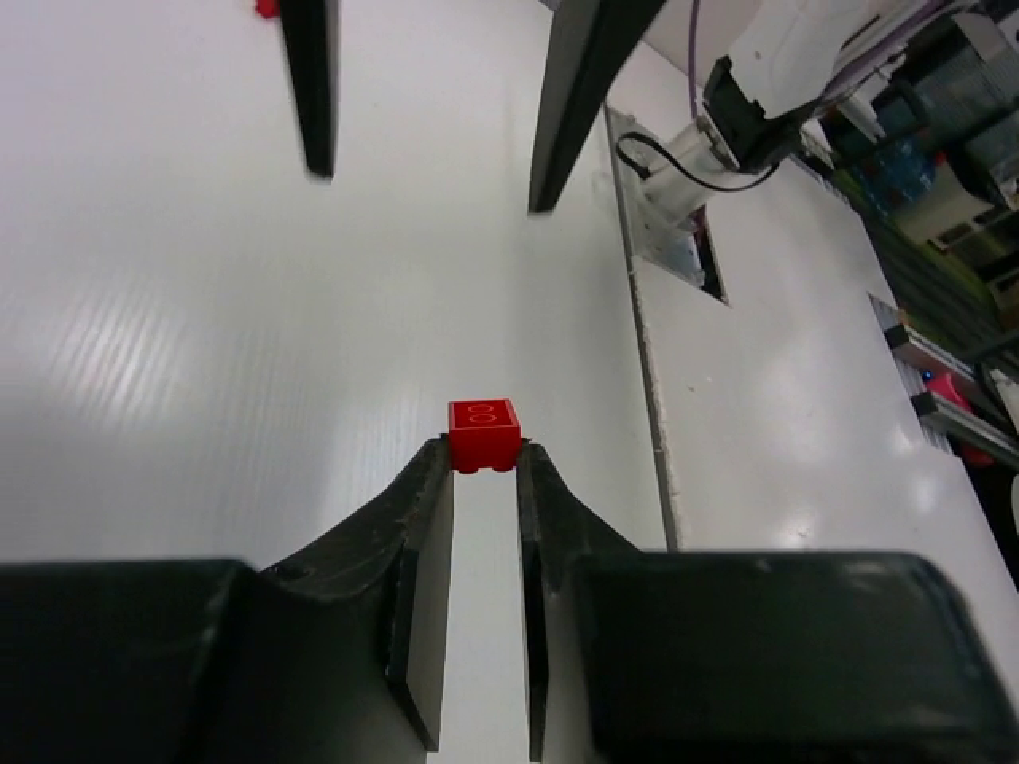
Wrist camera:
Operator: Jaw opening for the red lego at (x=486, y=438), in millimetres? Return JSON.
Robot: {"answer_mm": 15}
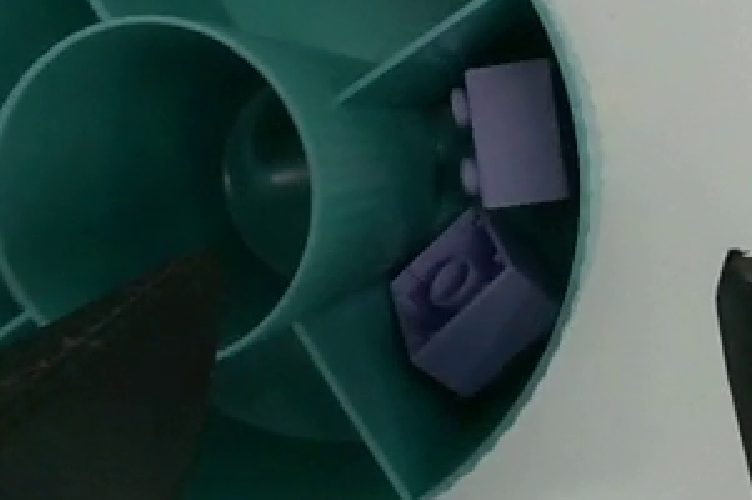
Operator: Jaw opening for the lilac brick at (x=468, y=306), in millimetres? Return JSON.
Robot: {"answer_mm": 33}
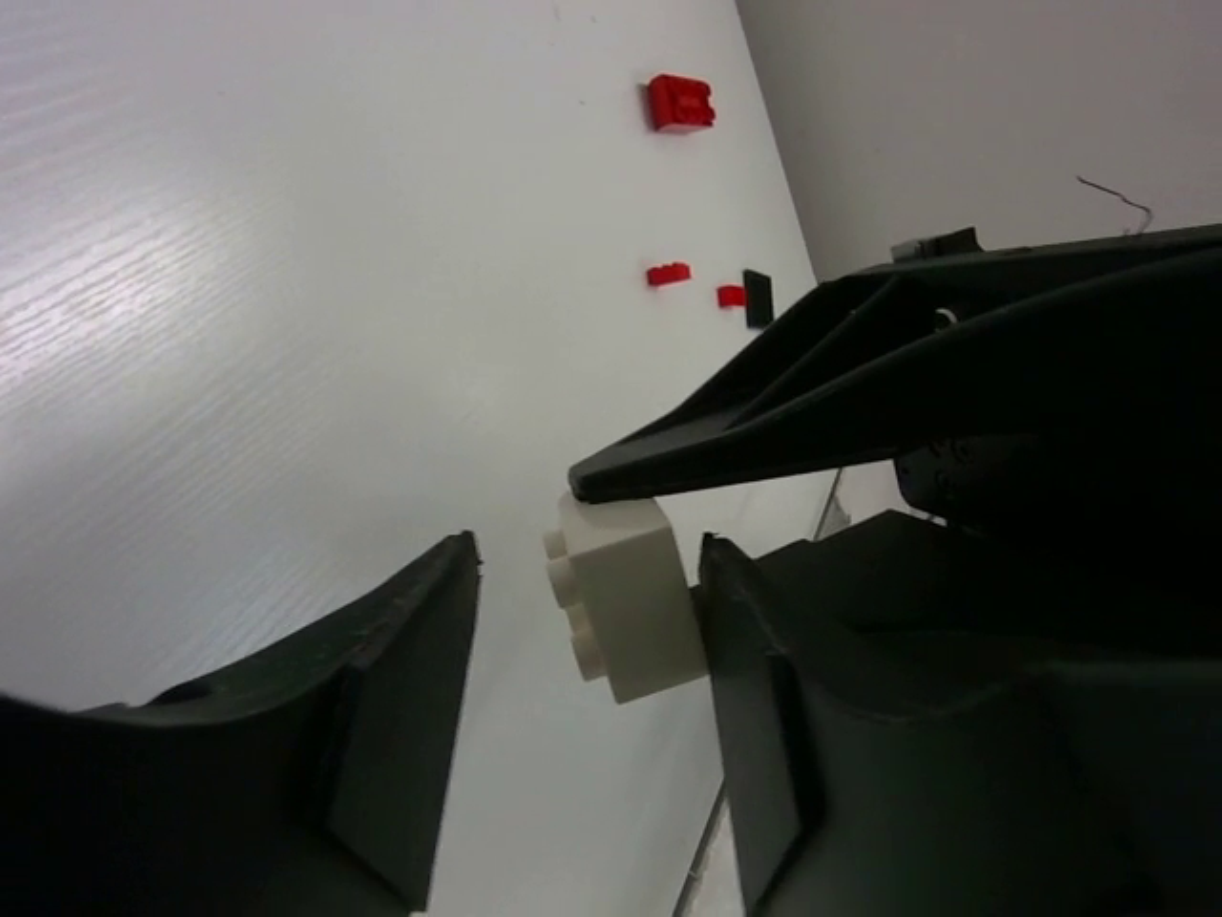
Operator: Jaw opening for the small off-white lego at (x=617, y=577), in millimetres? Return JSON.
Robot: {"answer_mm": 23}
